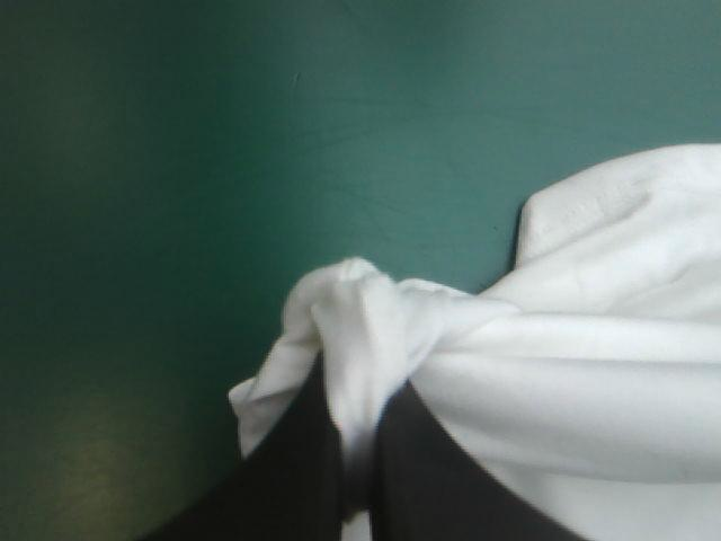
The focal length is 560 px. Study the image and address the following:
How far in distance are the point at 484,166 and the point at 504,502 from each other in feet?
0.541

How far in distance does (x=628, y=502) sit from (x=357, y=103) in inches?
6.62

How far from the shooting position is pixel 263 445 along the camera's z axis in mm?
80

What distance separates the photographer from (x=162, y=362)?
19.9 cm

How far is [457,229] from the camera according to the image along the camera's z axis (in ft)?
0.691

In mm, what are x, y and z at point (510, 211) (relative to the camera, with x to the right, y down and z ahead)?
(59, -12, 212)

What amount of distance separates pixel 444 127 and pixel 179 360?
0.132m

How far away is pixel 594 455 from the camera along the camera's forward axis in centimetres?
17.2

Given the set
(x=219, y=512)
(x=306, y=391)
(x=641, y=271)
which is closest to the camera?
(x=219, y=512)

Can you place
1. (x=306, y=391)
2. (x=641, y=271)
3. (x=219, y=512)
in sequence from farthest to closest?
(x=641, y=271) → (x=306, y=391) → (x=219, y=512)

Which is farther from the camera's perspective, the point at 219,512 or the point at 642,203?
the point at 642,203

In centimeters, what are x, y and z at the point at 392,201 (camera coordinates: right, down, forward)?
(1.4, -1.6, 21.3)

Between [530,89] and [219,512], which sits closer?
[219,512]

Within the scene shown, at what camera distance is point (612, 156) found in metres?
0.217

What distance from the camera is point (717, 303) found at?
7.07 inches

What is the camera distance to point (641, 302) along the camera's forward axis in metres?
0.186

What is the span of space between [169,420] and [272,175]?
0.096 meters

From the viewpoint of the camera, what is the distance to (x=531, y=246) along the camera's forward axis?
0.653 feet

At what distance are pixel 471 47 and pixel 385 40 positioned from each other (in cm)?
3.5

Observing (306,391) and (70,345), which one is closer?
(306,391)

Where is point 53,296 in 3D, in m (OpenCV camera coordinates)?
(-0.109, 0.020, 0.204)

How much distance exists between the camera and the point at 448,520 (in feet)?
0.202
